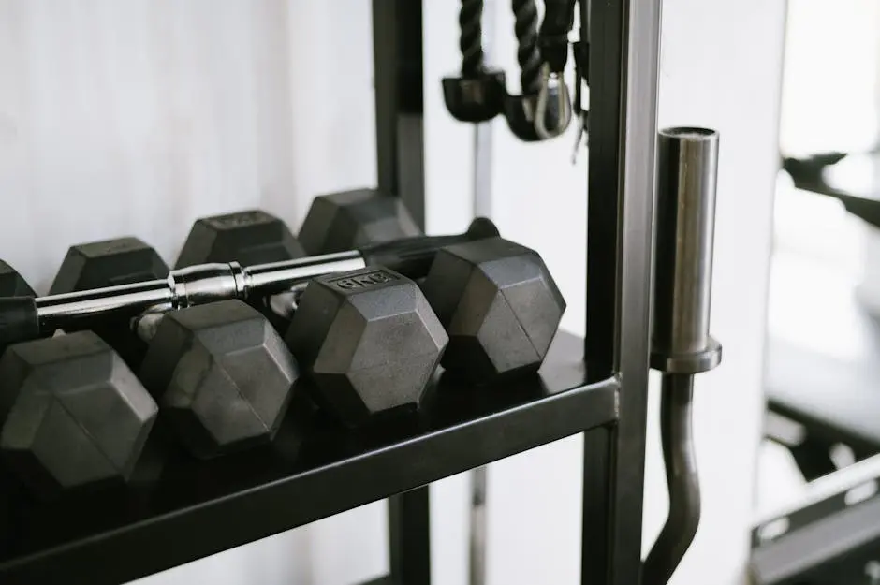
Camera-to-black rubber dumbbell at (x=343, y=314) range in centimeters?
It's roughly 93.8cm from the lens.
Between the spot at pixel (x=126, y=446) and the black rubber dumbbell at (x=343, y=314), how far is it in centimeters?
roughly 15.4cm
depth from camera for the spot at pixel (x=53, y=429)
Give it in centimeters.
I'd estimate 85.7cm.
